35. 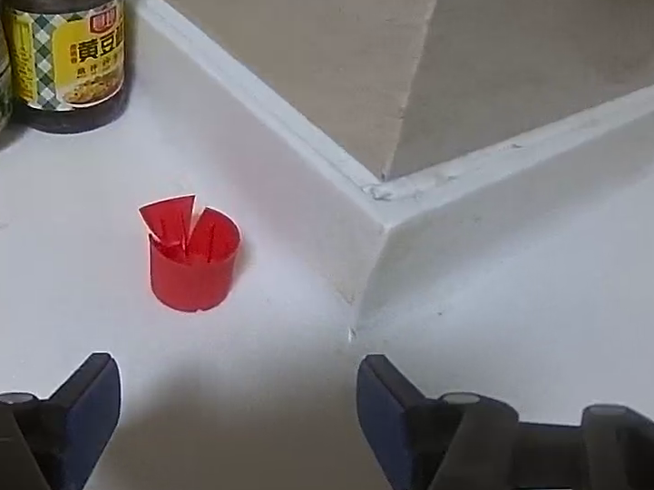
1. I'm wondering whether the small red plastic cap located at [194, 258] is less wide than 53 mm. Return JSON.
{"estimate": true}
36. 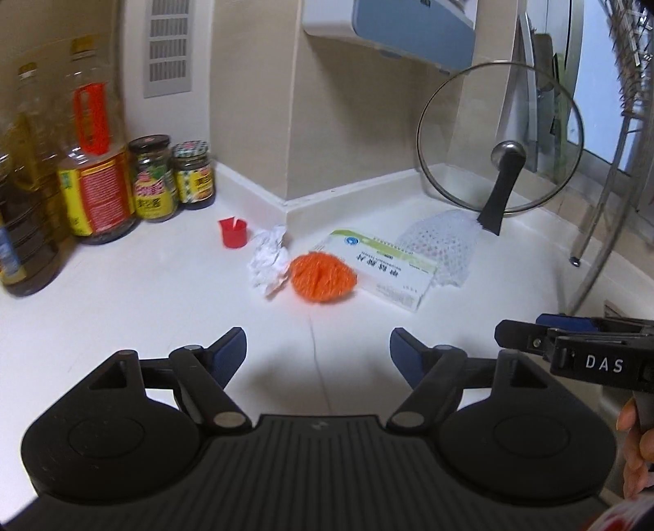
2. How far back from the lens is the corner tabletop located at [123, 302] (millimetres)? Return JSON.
{"estimate_mm": 280}
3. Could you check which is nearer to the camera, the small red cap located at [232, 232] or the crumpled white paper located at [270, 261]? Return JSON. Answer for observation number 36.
{"estimate": "crumpled white paper"}
